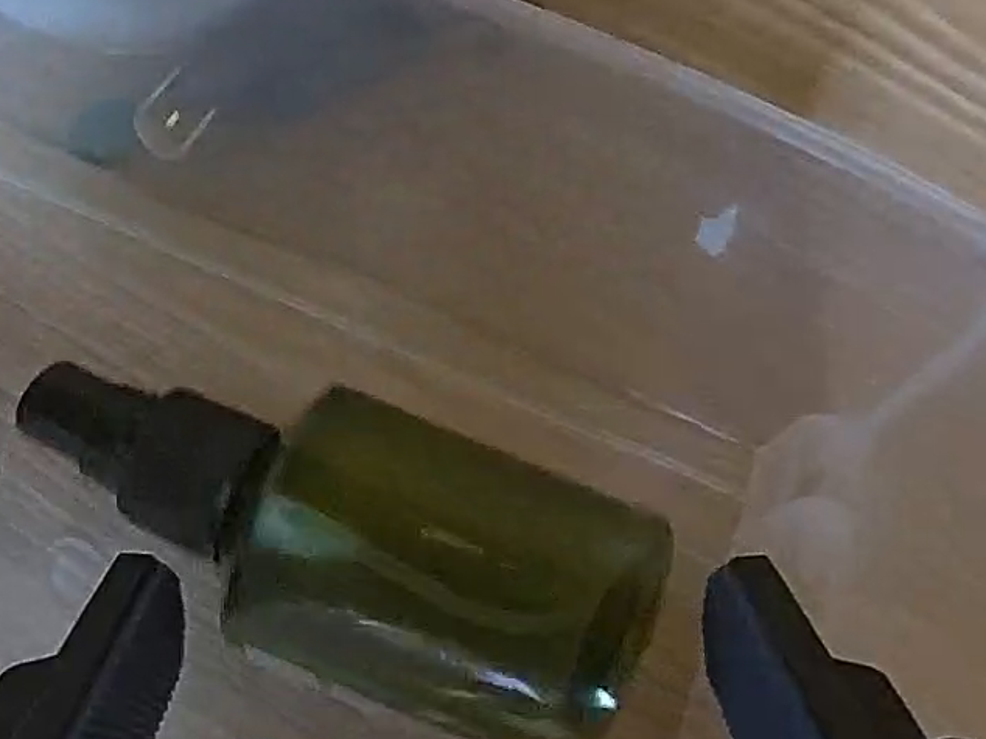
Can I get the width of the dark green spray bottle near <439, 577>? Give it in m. 0.038 m
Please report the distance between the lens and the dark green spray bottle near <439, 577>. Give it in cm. 11.2 cm
